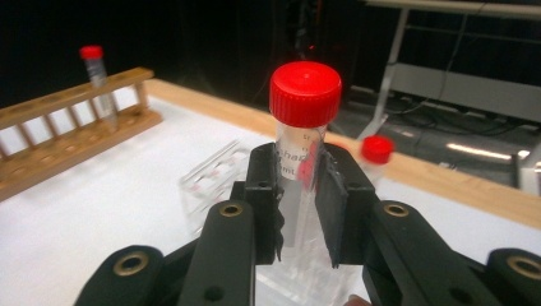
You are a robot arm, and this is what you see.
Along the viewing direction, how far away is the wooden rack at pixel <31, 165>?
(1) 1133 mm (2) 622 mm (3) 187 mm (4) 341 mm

4

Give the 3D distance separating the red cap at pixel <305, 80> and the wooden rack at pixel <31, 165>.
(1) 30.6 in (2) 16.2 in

2

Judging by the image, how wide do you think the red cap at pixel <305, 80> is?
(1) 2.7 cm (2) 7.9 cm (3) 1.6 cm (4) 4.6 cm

3

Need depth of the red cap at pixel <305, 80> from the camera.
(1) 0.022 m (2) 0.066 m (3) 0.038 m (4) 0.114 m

2

